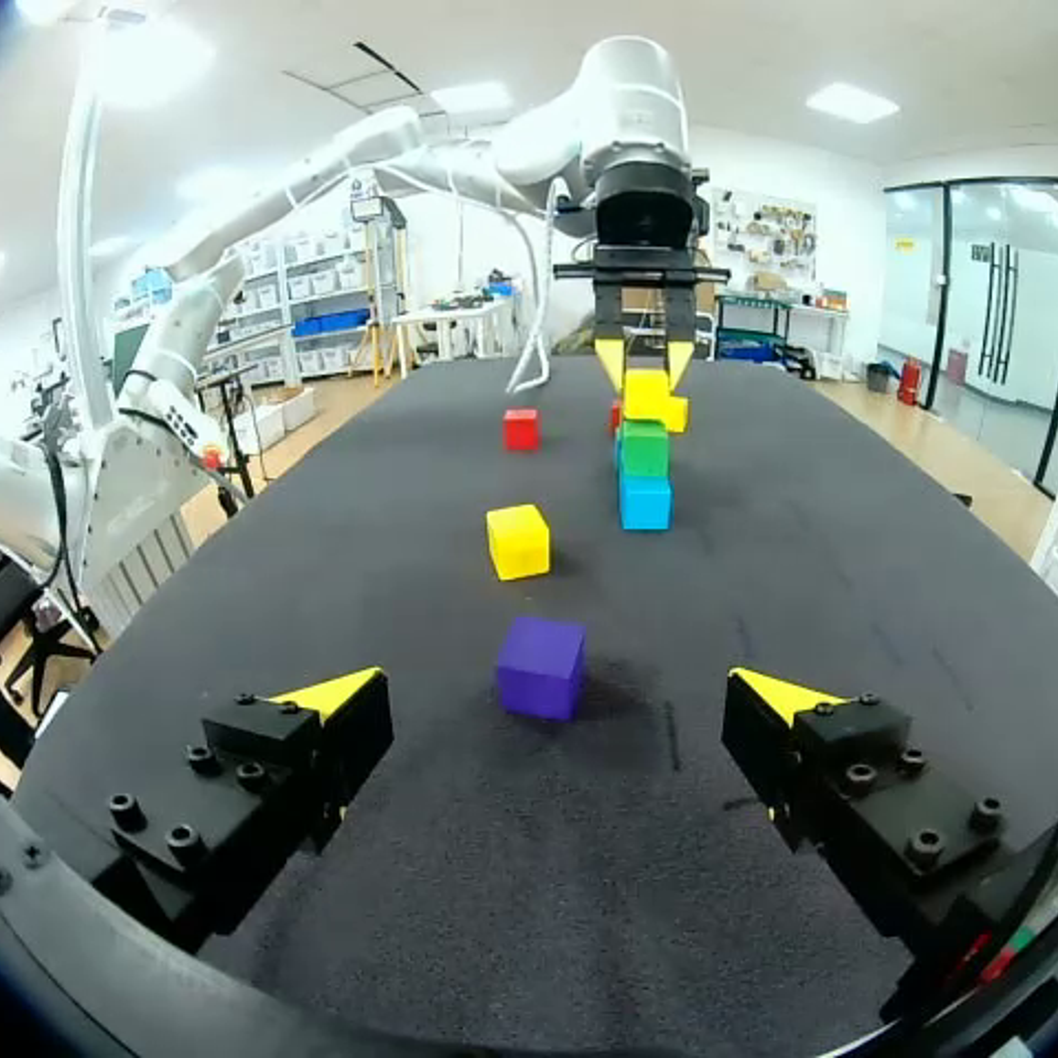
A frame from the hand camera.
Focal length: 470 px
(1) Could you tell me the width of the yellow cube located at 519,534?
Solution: about 3 cm
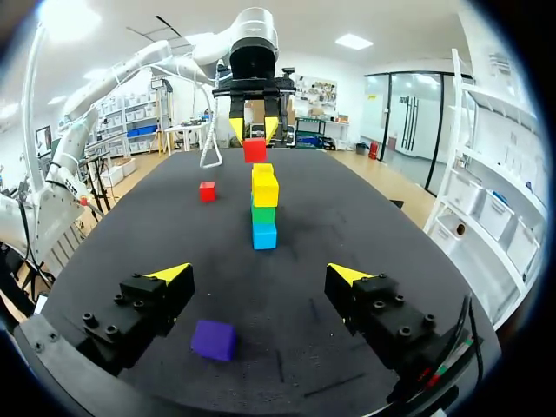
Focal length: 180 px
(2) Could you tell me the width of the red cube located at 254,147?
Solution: about 3 cm
